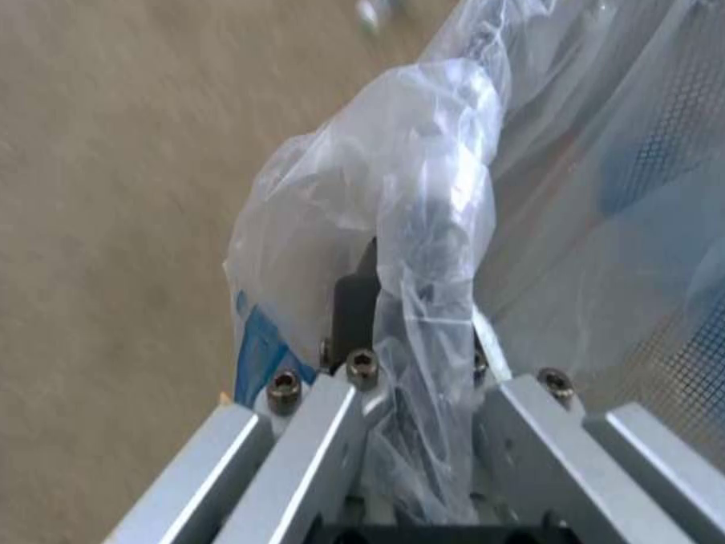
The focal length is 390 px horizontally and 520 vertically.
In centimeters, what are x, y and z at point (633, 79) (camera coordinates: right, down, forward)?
(12.1, -6.5, 17.6)

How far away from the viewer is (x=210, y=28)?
49.8 cm

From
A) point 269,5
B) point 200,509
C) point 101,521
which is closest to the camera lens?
point 200,509

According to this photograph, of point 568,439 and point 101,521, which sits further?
point 101,521

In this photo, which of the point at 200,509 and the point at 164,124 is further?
the point at 164,124

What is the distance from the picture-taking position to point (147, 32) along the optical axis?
1.508 ft

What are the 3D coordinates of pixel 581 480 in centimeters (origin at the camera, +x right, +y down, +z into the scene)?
(3.8, 2.7, 6.8)

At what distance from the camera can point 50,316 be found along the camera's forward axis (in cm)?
34.9

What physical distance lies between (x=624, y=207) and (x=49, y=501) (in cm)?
44.2

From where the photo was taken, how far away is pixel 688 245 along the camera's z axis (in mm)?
191

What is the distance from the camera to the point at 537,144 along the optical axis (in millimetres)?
182

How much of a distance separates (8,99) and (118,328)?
210 mm

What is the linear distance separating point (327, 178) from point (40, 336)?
353 mm

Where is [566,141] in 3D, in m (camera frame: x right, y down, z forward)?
(0.097, -0.046, 0.187)

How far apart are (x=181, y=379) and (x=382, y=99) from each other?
333 mm

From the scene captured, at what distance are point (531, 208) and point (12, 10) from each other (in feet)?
1.74

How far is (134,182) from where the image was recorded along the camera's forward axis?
0.41 metres

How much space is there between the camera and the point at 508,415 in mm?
87

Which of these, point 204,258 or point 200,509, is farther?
point 204,258

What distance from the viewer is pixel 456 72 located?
0.400 ft

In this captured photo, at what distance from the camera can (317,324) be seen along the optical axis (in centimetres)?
14.9

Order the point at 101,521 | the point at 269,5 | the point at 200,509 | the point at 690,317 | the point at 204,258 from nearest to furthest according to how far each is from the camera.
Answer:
the point at 200,509 < the point at 690,317 < the point at 101,521 < the point at 204,258 < the point at 269,5

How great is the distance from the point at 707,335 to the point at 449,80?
170 millimetres
